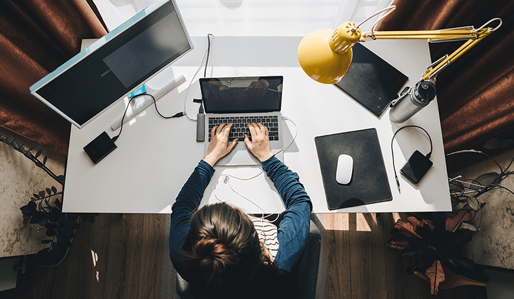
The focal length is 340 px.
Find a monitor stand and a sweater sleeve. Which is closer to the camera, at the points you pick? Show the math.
Monitor stand: pixel (147, 101), depth ≈ 135.5 cm
Sweater sleeve: pixel (292, 213), depth ≈ 117.9 cm
Comparison: 117.9 < 135.5
Closer to the camera: sweater sleeve
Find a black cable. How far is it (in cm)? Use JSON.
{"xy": [156, 109], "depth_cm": 135.9}
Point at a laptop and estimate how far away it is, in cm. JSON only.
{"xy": [243, 112], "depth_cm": 132.9}
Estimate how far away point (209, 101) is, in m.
1.278
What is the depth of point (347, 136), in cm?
131.8
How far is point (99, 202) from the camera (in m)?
1.273
